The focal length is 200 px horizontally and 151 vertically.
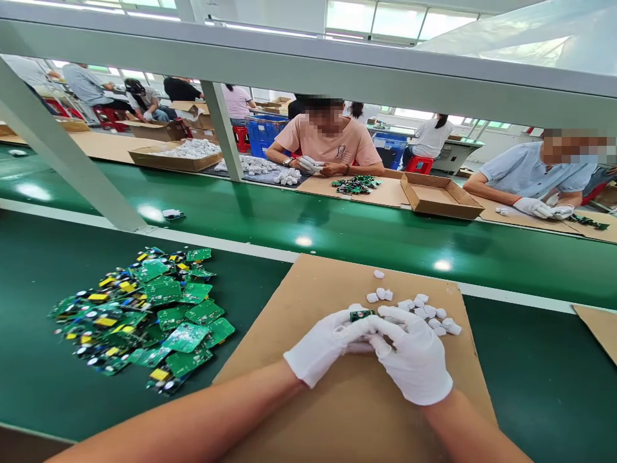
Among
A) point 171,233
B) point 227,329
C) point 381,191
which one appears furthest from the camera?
point 381,191

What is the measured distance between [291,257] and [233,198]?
0.69 m

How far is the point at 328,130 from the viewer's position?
2.951 ft

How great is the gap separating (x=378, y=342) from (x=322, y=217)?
69.9cm

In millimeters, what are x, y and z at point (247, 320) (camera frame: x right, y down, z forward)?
(-101, 204, 368)

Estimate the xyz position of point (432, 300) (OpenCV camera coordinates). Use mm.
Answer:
(254, 188, 369)

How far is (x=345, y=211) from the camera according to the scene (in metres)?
0.82

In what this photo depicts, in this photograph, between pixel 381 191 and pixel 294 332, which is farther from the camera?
pixel 381 191

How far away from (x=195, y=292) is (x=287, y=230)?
0.67m

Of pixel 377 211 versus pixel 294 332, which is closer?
pixel 294 332

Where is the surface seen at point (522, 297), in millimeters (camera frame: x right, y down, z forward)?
(485, 200, 369)

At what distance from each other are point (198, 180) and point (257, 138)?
2.73m

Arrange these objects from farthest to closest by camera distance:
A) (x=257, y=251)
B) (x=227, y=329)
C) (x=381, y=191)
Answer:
(x=381, y=191)
(x=257, y=251)
(x=227, y=329)

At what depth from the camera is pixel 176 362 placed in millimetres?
306

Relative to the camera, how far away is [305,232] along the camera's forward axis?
3.266 feet

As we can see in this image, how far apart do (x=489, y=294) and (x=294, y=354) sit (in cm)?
44.2

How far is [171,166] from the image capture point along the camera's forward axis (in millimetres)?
970

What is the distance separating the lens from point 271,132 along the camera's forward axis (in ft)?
9.77

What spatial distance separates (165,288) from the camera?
37.7 cm

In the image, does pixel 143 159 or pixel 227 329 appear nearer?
pixel 227 329

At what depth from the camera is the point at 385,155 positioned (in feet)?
8.52

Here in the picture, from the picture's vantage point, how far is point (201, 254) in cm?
49.7

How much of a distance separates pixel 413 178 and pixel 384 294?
0.88m
